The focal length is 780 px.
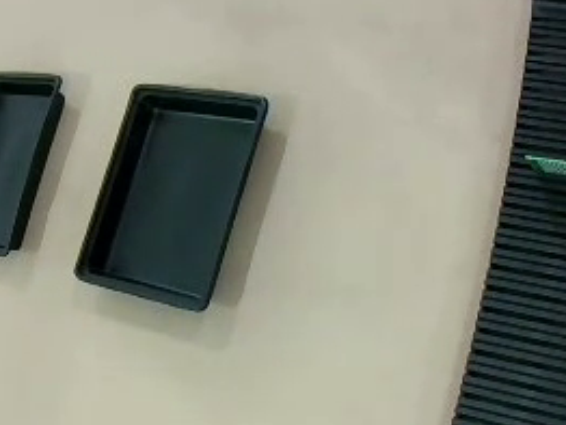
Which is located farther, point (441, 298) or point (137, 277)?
point (137, 277)

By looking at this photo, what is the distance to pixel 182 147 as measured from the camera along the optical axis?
701 mm

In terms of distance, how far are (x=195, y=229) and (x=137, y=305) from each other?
0.086 m

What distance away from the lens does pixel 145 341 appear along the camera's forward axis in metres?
0.660

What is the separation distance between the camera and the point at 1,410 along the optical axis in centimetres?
69.3

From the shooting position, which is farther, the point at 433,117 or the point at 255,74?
the point at 255,74

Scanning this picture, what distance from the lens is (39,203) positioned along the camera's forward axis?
2.441ft

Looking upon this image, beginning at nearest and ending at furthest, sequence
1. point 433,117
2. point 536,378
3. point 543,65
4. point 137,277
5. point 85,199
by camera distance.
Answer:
point 536,378 → point 543,65 → point 433,117 → point 137,277 → point 85,199

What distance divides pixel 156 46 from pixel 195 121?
10.2 centimetres

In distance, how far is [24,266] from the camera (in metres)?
0.730

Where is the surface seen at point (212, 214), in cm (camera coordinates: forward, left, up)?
(67.0, 6.1, -0.2)

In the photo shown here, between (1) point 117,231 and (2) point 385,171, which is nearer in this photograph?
(2) point 385,171

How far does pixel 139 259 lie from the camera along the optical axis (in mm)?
683

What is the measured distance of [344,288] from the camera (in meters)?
0.611

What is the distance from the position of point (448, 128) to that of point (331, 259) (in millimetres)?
144

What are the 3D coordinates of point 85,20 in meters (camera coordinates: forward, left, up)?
(0.793, 0.208, 0.209)

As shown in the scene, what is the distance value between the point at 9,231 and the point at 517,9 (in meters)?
0.511

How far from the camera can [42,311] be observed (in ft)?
2.321

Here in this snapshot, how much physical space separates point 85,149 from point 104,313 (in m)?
0.169

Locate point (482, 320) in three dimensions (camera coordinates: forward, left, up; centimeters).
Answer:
(54.4, -14.6, -7.6)

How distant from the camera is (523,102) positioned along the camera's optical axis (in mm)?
578

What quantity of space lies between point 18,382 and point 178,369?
175 mm

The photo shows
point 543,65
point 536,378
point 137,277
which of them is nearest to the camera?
point 536,378
